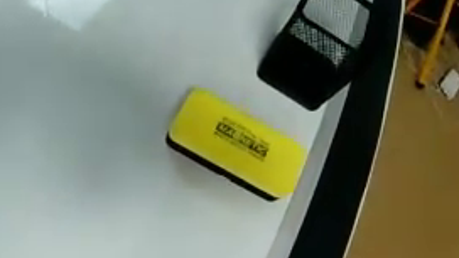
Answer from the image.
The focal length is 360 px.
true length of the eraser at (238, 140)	11.2 centimeters
